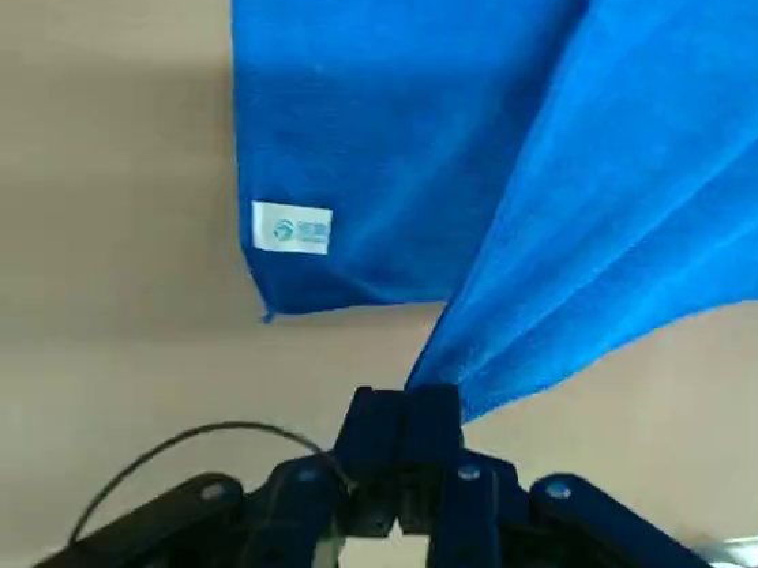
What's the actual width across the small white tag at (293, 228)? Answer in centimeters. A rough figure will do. About 2 cm.
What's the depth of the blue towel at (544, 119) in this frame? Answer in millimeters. I'd estimate 229 mm.
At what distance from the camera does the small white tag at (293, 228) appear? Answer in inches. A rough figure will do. The depth is 9 in.
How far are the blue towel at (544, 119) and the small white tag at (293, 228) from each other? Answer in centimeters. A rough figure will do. Somewhere around 12 cm.
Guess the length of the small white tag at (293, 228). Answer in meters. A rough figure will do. 0.03 m or so.
